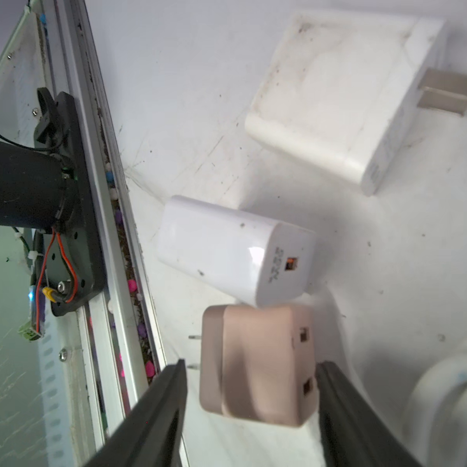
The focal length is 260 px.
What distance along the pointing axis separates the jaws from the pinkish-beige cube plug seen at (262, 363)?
0.6cm

